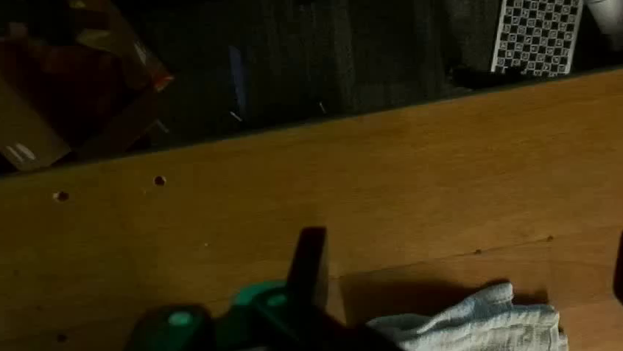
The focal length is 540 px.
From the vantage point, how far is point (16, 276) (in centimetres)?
49.0

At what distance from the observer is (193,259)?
19.05 inches

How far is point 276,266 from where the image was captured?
1.591 feet

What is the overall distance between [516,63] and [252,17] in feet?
2.033

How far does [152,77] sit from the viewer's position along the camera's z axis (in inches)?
44.43

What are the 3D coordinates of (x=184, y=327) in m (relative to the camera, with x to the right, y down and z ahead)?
(-0.024, 0.029, 0.107)

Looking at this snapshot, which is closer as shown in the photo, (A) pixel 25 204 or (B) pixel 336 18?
(A) pixel 25 204

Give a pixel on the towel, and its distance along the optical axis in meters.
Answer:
[501,340], 0.487 meters

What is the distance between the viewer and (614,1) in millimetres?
1127

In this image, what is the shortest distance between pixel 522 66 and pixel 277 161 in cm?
97.7

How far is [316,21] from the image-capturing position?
4.016 feet

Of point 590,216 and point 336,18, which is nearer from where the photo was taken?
point 590,216

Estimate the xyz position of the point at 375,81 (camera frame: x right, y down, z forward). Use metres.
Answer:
(0.151, -0.221, 1.259)

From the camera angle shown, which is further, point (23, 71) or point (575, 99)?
point (23, 71)

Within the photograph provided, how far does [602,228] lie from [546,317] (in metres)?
0.097

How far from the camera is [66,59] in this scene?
1105 millimetres

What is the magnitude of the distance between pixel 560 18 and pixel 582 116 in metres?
0.897

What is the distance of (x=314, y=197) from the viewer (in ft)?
1.524
